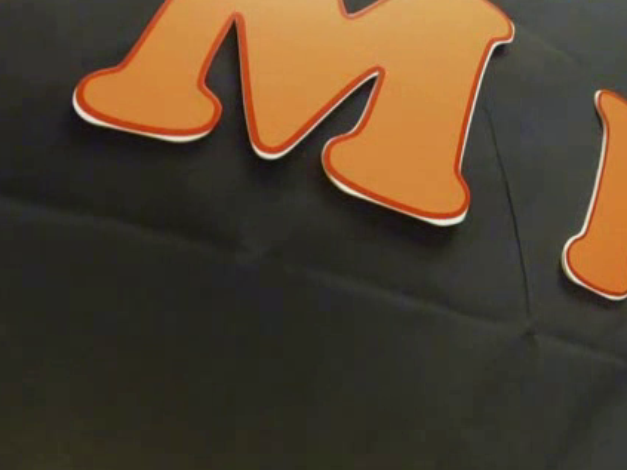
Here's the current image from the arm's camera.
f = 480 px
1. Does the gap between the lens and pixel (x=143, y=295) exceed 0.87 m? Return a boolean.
false
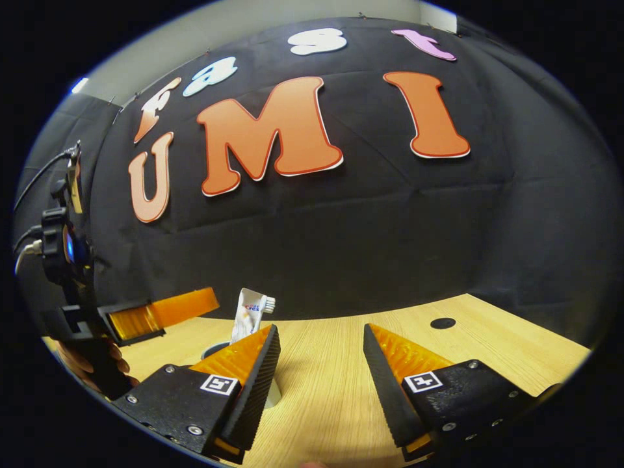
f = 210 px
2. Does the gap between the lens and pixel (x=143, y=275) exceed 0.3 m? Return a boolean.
true
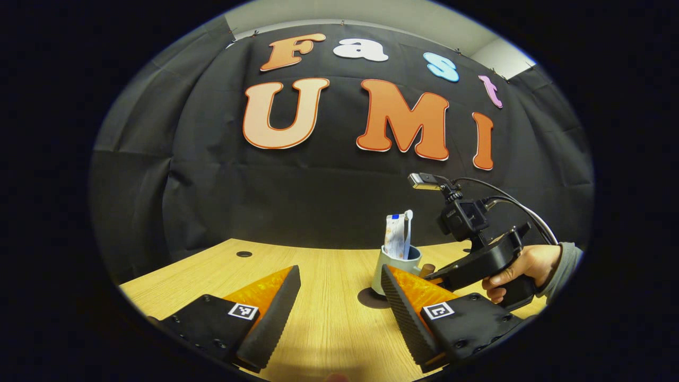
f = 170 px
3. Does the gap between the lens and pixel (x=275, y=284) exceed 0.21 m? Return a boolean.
false
